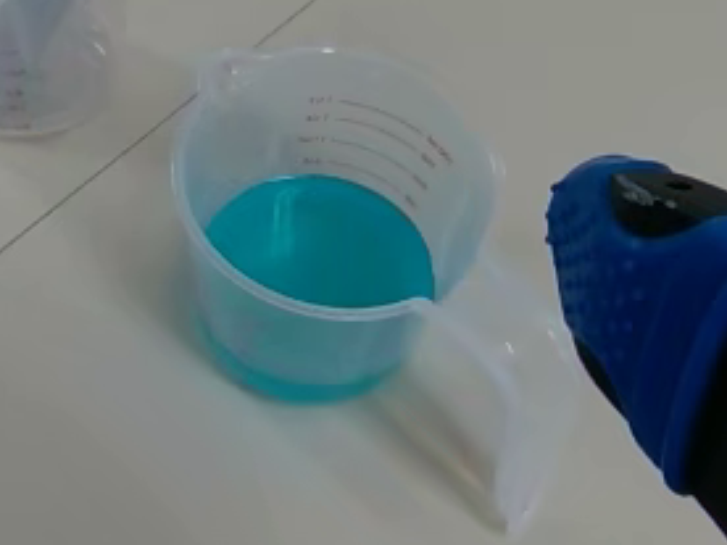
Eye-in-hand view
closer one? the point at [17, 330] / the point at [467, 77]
the point at [17, 330]
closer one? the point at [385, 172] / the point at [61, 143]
the point at [385, 172]
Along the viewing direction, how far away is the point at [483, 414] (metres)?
0.360 meters
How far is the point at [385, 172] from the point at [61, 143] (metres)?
0.137 meters
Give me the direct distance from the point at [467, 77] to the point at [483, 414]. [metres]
0.150 meters
